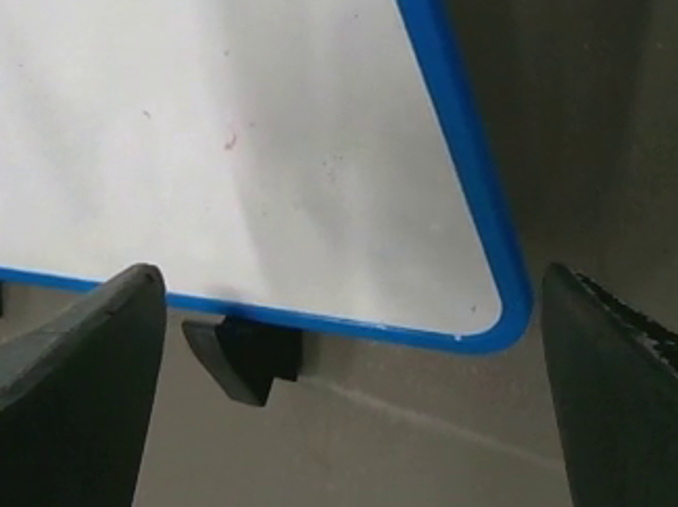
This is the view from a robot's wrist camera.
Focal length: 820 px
Which object lies further away from the lens, the spot at pixel column 295, row 499 or the spot at pixel column 15, row 124?

spot at pixel column 295, row 499

What's the depth to the spot at pixel column 639, row 32 in cm?

18.1

In this picture, how far from the camera is the spot at pixel column 34, row 414 in cm?

9.8

What depth does the camera see the spot at pixel column 151, row 94 at in cm?

17.0

How far does the camera sit from the spot at pixel column 361, row 174 in cm?

15.7

What distance is the spot at pixel column 209, row 42 from the camera at in cm?

15.0

How far off is the spot at pixel column 151, row 94 from the spot at pixel column 361, row 174 in cm?

4.9

